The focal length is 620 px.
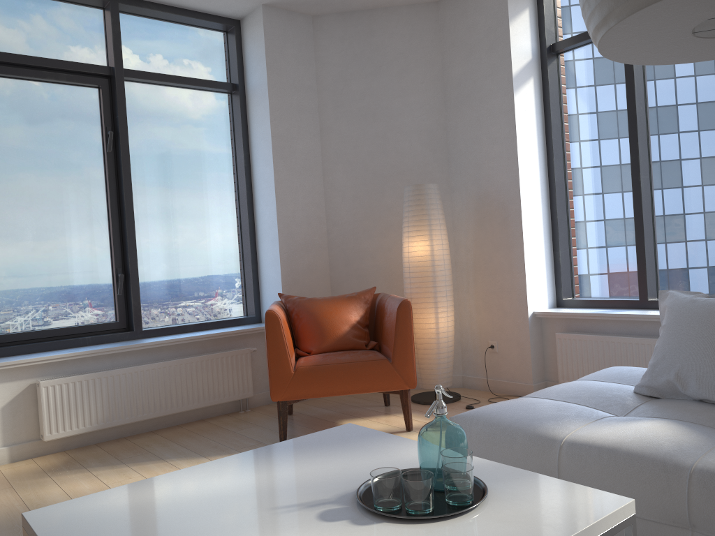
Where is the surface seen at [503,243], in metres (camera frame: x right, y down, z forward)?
(1.04, -0.18, 4.44)

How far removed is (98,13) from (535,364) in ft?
12.9

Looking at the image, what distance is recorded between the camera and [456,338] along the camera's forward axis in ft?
15.8

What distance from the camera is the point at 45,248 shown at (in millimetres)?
4075

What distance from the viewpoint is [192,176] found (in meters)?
4.73

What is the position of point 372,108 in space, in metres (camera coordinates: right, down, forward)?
(0.12, -1.25, 4.86)

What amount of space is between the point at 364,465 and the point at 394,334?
1879mm

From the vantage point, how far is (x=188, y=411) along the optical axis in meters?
4.30

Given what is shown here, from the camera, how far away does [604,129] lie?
14.0 ft

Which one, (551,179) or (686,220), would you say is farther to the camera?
(551,179)

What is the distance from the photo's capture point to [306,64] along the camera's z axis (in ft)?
15.9

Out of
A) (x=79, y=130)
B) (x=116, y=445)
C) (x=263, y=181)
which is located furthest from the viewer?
(x=263, y=181)

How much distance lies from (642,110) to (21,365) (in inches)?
163

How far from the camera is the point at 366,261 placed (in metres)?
4.89

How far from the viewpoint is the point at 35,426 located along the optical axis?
12.2 ft

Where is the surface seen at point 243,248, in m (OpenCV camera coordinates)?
(-0.92, -0.16, 4.97)

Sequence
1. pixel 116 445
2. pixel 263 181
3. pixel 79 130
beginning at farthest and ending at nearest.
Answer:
pixel 263 181
pixel 79 130
pixel 116 445

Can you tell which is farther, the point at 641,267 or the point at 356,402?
the point at 356,402

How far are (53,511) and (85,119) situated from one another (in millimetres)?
3296

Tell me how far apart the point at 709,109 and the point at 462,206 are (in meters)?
1.72

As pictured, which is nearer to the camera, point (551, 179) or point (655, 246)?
point (655, 246)

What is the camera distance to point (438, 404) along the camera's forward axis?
1595 millimetres

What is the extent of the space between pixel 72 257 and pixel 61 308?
13.6 inches
